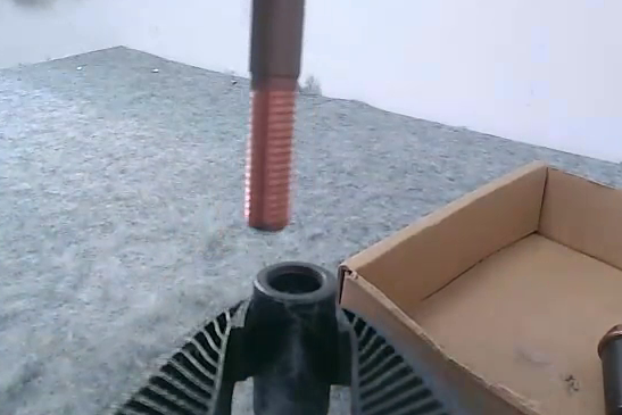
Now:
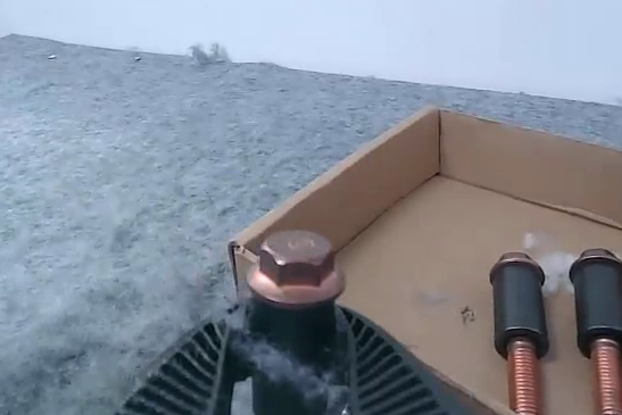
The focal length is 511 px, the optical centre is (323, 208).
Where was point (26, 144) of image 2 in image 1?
[127, 147]
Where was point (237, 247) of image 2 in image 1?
[348, 272]
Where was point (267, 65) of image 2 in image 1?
[358, 103]
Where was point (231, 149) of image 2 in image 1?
[321, 178]
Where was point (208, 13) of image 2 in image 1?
[309, 47]
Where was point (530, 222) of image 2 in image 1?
out of view
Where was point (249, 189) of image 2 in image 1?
[339, 219]
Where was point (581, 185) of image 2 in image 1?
out of view
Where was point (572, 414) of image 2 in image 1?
out of view
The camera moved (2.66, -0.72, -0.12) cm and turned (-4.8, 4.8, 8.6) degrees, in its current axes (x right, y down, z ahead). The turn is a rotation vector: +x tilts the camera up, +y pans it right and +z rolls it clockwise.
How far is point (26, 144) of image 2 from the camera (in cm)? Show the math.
Match in image 1: (127, 147)
Lens distortion: small
Without the rotation = (127, 147) rotated by (4.8, -4.8, -8.6) degrees = (63, 135)
Disparity in x = 63 − 26 = 37 px
Pixels from centre = 63 − 323 = -260 px
Depth = (focal length × move right − pixels from centre × move ahead) / disparity = (511 × 2.66 − (-260) × (-0.12)) / 37 = (1359.26 − 31.2) / 37 = 1328.06 / 37 = 35.9 cm
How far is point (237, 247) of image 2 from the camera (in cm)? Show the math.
Match in image 1: (348, 272)
Lens distortion: small
Without the rotation = (348, 272) rotated by (4.8, -4.8, -8.6) degrees = (311, 228)
Disparity in x = 311 − 237 = 74 px
Pixels from centre = 311 − 323 = -12 px
Depth = (focal length × move right − pixels from centre × move ahead) / disparity = (511 × 2.66 − (-12) × (-0.12)) / 74 = (1359.26 − 1.44) / 74 = 1357.82 / 74 = 18.3 cm
